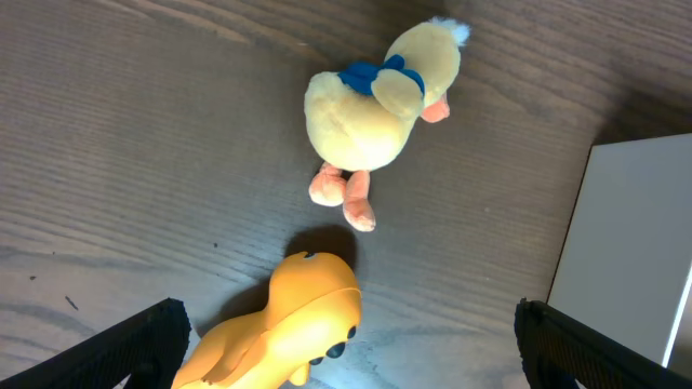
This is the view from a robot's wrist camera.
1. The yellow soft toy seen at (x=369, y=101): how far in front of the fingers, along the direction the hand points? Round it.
around 14 cm
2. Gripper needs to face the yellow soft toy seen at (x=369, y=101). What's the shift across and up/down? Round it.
1 cm to the right, then 3 cm up
